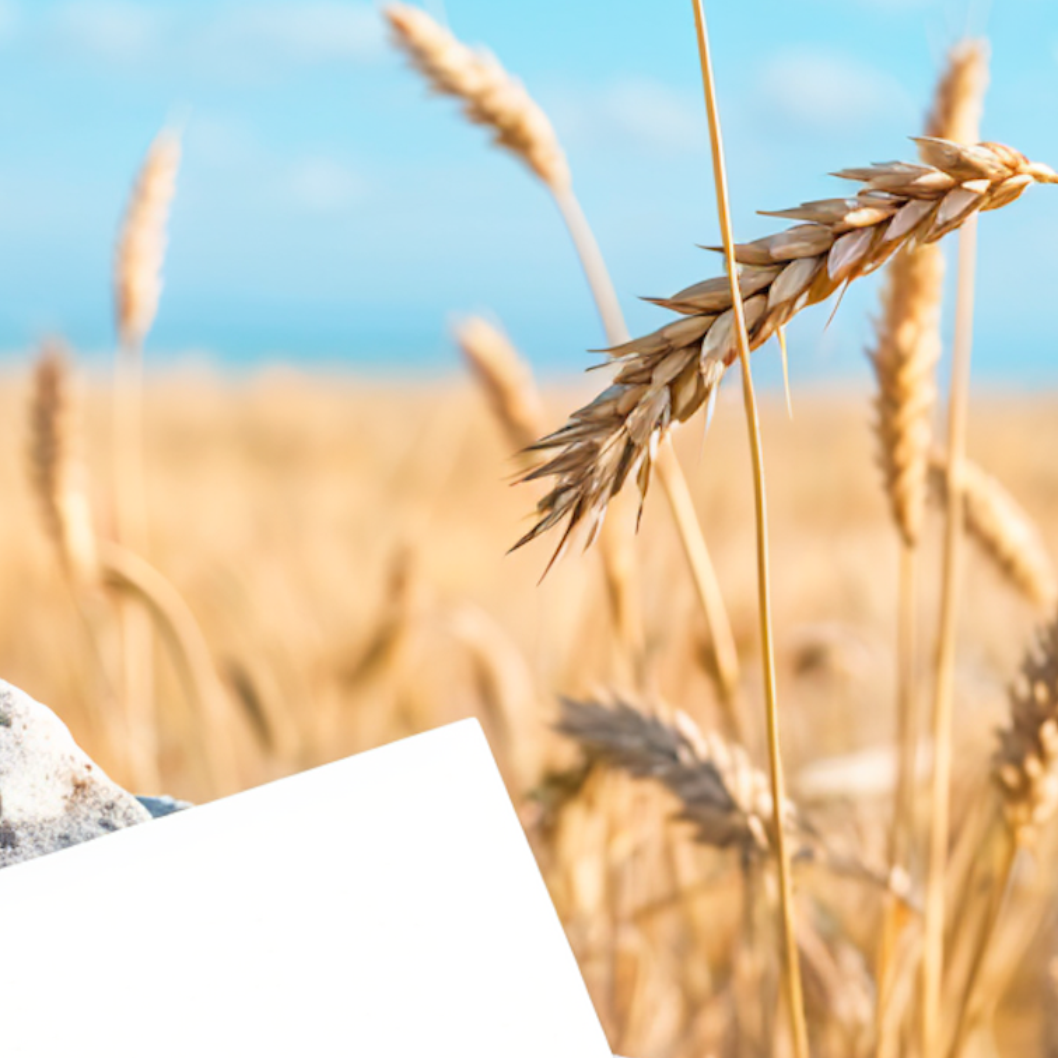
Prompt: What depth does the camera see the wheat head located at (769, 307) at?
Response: 30 cm.

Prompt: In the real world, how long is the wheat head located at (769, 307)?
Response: 7 cm.

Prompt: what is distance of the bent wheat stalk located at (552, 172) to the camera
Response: 44 cm.

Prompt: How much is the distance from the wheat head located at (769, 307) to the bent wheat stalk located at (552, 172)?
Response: 15 cm.

